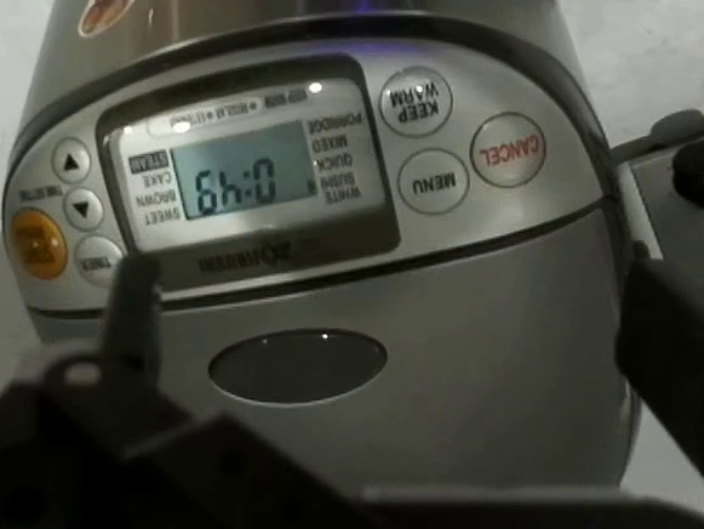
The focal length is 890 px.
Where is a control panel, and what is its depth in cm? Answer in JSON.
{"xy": [286, 166], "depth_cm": 26.7}
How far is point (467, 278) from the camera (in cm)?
26.6
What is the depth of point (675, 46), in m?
0.434
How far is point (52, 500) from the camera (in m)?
0.116
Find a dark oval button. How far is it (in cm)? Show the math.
Position in the image: (297, 364)
Opposite edges: (209, 367), (384, 367)
Span in pixels = 384 - 209 = 175 px
Physical span ≈ 5.7 cm
Distance from the camera = focal length * physical span / span in pixels = 890 * 5.7 / 175 = 29.0 cm
